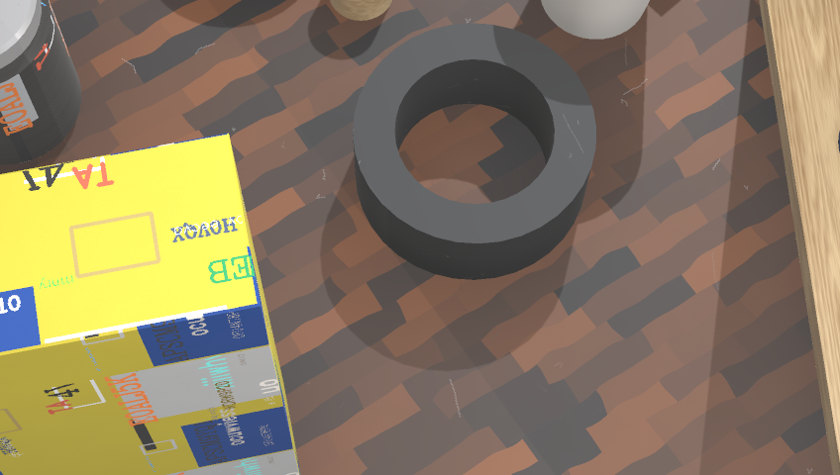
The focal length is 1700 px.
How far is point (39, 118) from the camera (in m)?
0.814
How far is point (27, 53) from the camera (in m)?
0.771
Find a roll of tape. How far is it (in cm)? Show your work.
Position in the image: (486, 80)
Edges: (474, 23), (474, 279)
Apparent span = 279 - 23 = 256 px
Physical span ~ 12.5 cm
Distance from the camera = focal length * physical span / apparent span = 1700 * 12.5 / 256 = 83.0 cm
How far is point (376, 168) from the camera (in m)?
0.798
